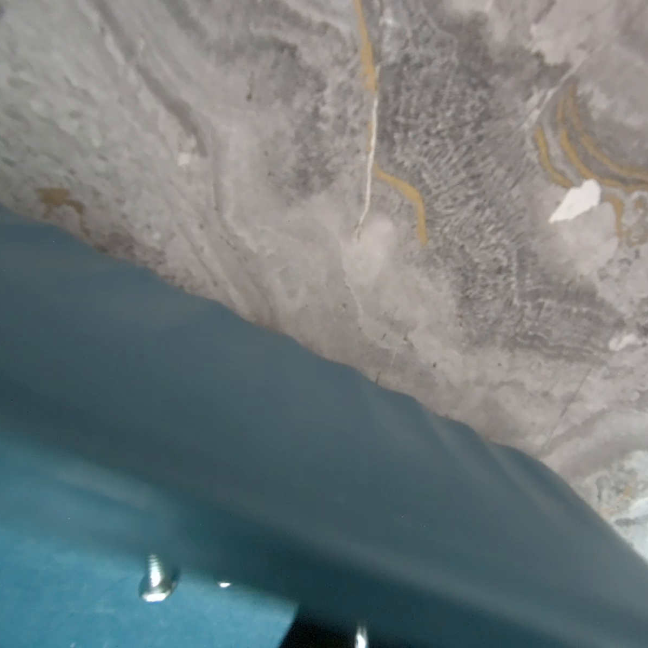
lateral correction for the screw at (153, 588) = left
